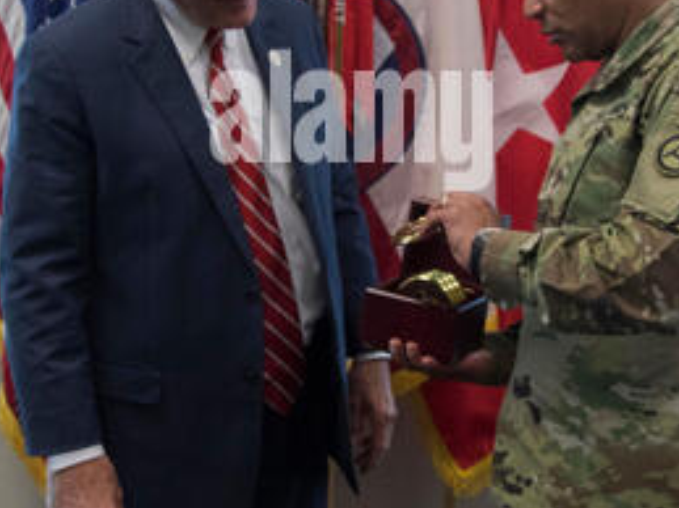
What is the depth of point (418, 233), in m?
1.31
